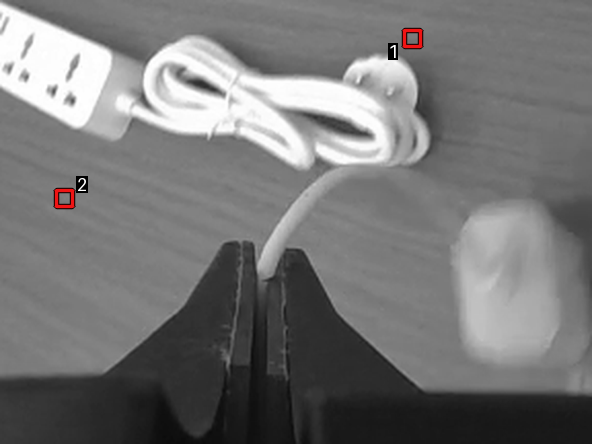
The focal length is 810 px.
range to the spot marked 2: 19 inches
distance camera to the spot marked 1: 15 inches
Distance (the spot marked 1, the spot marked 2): 9 inches
